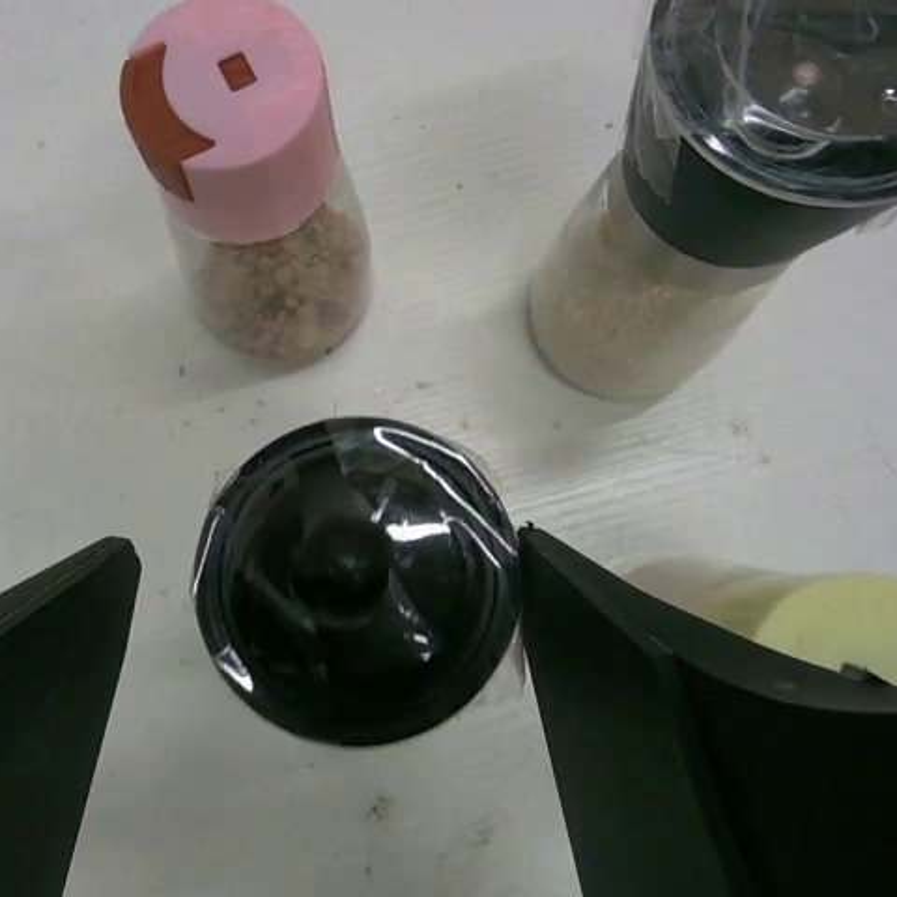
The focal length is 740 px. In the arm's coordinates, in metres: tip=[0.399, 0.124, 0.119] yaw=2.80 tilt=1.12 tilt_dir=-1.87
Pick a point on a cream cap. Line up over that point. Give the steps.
Cream cap: at (830, 626)
Going straight down, the gripper lands at: (322, 550)
Error right in the picture ≈ 0.093 m
Error up in the picture ≈ -0.017 m
Picture right, in the arm's axes = (cos(yaw), sin(yaw)) = (cos(2.80), sin(2.80)) = (-0.942, 0.335)
Picture up, in the arm's axes = (-sin(yaw), cos(yaw)) = (-0.335, -0.942)
Move = error right · picture right + error up · picture up = 0.093 · (-0.942, 0.335) + (-0.017) · (-0.335, -0.942) = (-0.082, 0.047) m
Target = tip + move = (0.399, 0.124) + (-0.082, 0.047) = (0.317, 0.171) m
Distance to move = √((-0.082)² + 0.047²) = 0.095 m
Lined up before moving (within 0.02 m)? 0.095 ≥ 0.02, so no
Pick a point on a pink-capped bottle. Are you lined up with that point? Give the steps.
Pink-capped bottle: at (247, 178)
Going straight down, the gripper lands at: (322, 550)
Error right in the picture ≈ -0.016 m
Error up in the picture ≈ 0.081 m
Picture right, in the arm's axes = (cos(yaw), sin(yaw)) = (cos(2.80), sin(2.80)) = (-0.942, 0.335)
Picture up, in the arm's axes = (-sin(yaw), cos(yaw)) = (-0.335, -0.942)
Move = error right · picture right + error up · picture up = -0.016 · (-0.942, 0.335) + 0.081 · (-0.335, -0.942) = (-0.012, -0.082) m
Target = tip + move = (0.399, 0.124) + (-0.012, -0.082) = (0.387, 0.042) m
Distance to move = √((-0.012)² + (-0.082)²) = 0.083 m
Lined up (within 0.02 m)? 0.083 ≥ 0.02, so no
